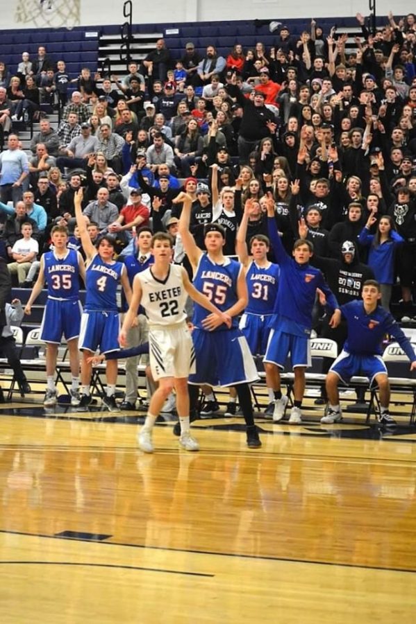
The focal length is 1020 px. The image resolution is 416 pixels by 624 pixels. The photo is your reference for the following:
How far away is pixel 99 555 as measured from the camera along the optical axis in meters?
5.70

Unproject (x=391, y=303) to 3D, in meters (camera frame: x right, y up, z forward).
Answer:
(2.54, 0.12, 14.18)

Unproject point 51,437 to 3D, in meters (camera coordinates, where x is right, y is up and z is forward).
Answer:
(-1.51, -1.21, 9.85)

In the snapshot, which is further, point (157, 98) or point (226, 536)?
point (157, 98)

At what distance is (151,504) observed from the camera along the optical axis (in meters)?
7.00

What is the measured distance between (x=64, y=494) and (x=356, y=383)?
502cm

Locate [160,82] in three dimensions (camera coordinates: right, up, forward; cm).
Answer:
(-101, 491, 2188)

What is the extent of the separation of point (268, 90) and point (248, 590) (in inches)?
617

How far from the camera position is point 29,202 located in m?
17.0

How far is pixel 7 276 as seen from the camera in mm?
12227

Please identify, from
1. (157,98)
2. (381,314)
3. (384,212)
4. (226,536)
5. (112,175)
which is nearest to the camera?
(226,536)

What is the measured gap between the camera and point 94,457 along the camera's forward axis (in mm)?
8797

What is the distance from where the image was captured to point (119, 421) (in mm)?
11070

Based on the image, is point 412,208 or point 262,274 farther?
point 412,208

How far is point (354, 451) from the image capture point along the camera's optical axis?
30.9ft

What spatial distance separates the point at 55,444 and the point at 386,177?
7731mm

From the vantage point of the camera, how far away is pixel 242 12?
2611cm

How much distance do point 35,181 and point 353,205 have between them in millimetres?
7587

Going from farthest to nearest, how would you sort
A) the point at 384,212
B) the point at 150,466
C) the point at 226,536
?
the point at 384,212
the point at 150,466
the point at 226,536

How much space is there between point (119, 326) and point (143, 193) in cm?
545

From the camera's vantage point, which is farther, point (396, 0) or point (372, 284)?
point (396, 0)

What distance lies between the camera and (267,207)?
10391 mm

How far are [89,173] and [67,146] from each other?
8.52 ft
